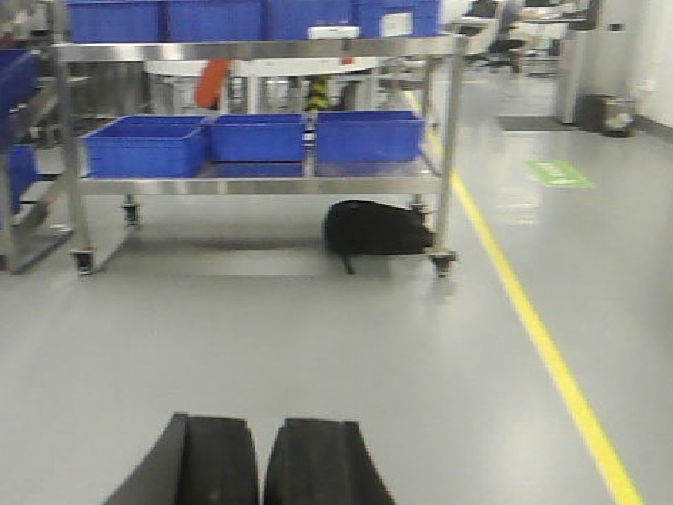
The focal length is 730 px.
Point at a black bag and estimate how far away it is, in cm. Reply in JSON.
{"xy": [374, 230], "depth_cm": 300.3}
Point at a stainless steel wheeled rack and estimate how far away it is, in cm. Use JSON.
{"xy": [261, 187], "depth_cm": 269.2}
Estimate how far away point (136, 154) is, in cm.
277.1
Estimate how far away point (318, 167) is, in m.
2.897
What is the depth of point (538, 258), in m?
2.928
